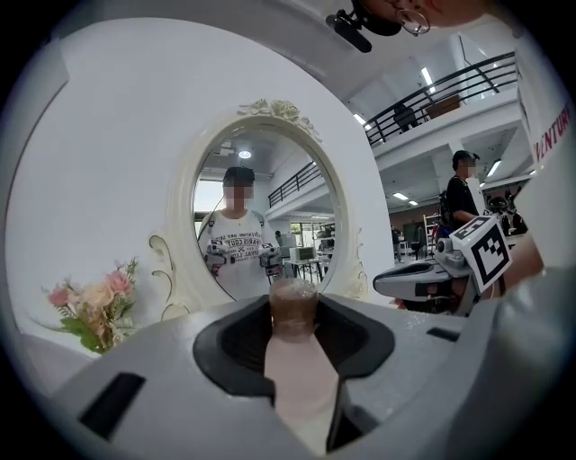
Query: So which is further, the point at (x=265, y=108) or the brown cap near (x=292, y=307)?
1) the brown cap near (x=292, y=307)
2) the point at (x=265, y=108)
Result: 2)
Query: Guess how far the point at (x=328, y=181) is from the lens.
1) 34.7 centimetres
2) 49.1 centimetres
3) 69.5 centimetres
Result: 2)
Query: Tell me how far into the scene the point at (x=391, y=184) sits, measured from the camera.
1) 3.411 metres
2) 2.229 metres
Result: 1)
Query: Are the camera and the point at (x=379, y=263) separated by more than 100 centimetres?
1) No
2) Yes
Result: 1)
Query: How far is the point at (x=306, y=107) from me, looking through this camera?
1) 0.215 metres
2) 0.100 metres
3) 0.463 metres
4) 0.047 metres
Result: 3)
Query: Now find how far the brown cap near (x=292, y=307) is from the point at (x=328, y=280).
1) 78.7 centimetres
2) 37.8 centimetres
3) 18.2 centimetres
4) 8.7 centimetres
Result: 2)
